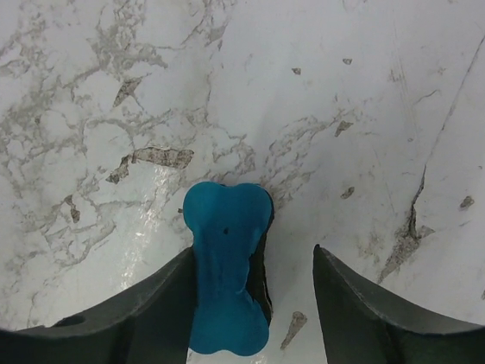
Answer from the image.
How far does the blue bone-shaped eraser seen at [228, 269] sit to either side of the jaws? Tell me briefly.
Something like 11 millimetres to the left.
